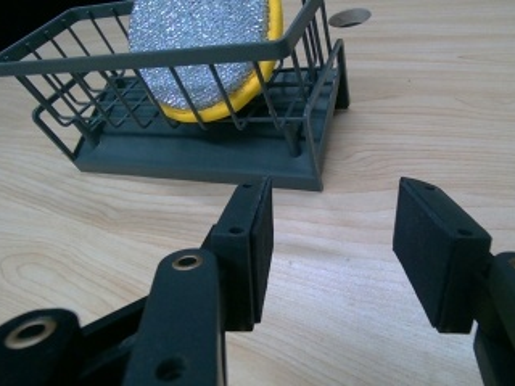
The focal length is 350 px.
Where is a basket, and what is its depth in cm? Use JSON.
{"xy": [71, 61], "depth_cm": 21.2}
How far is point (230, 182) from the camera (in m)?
0.26
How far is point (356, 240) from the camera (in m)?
0.20
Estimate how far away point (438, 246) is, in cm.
7.9
